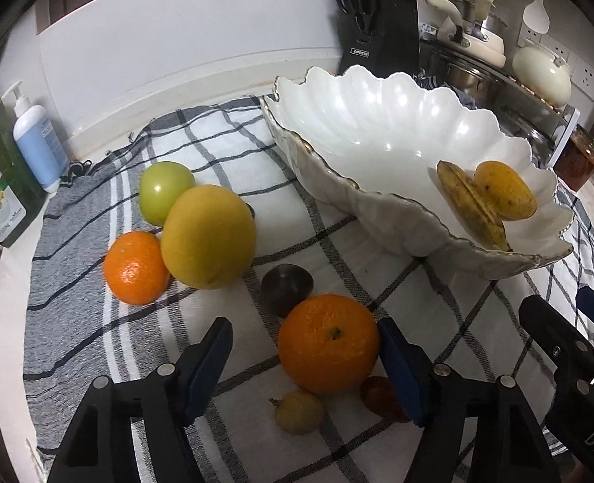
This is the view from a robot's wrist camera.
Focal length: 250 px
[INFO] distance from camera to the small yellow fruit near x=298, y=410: 3 inches.
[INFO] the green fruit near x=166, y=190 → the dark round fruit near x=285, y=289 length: 4 inches.
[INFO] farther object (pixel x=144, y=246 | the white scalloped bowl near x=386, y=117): The white scalloped bowl near x=386, y=117.
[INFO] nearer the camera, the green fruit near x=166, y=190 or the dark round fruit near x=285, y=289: The dark round fruit.
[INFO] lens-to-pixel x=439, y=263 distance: 6 inches.
